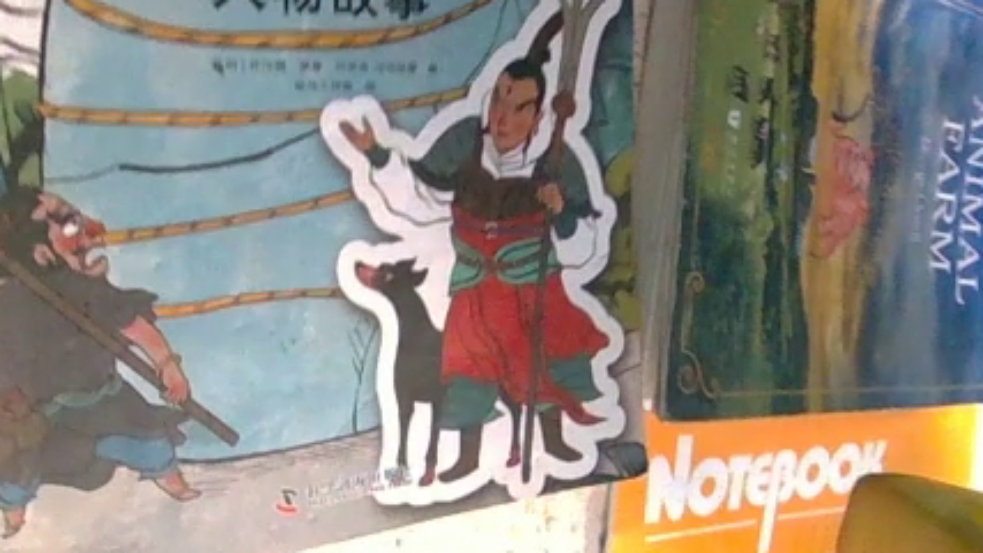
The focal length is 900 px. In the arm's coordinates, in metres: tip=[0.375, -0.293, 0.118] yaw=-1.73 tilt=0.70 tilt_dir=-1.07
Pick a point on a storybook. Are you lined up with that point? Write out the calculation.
Storybook: at (265, 19)
Going straight down, the gripper lands at: (116, 328)
Offset right in the image ≈ 0.033 m
Offset up in the image ≈ 0.063 m
Image right, in the arm's axes = (cos(yaw), sin(yaw)) = (cos(-1.73), sin(-1.73)) = (-0.159, -0.987)
Image up, in the arm's axes = (-sin(yaw), cos(yaw)) = (0.987, -0.159)
Move = offset right * image right + offset up * image up = 0.033 * (-0.159, -0.987) + 0.063 * (0.987, -0.159) = (0.057, -0.043) m
Target = tip + move = (0.375, -0.293) + (0.057, -0.043) = (0.432, -0.336) m
Distance to move = sqrt(0.057^2 + (-0.043)^2) = 0.071 m
Lined up (within 0.02 m)? 0.071 >= 0.02, so no
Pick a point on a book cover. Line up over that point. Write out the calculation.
Book cover: at (871, 104)
Going straight down, the gripper lands at: (116, 328)
Offset right in the image ≈ 0.260 m
Offset up in the image ≈ 0.049 m
Image right, in the arm's axes = (cos(yaw), sin(yaw)) = (cos(-1.73), sin(-1.73)) = (-0.159, -0.987)
Image up, in the arm's axes = (-sin(yaw), cos(yaw)) = (0.987, -0.159)
Move = offset right * image right + offset up * image up = 0.260 * (-0.159, -0.987) + 0.049 * (0.987, -0.159) = (0.007, -0.264) m
Target = tip + move = (0.375, -0.293) + (0.007, -0.264) = (0.382, -0.557) m
Distance to move = sqrt(0.007^2 + (-0.264)^2) = 0.264 m
Lined up already (within 0.02 m)? 0.264 >= 0.02, so no
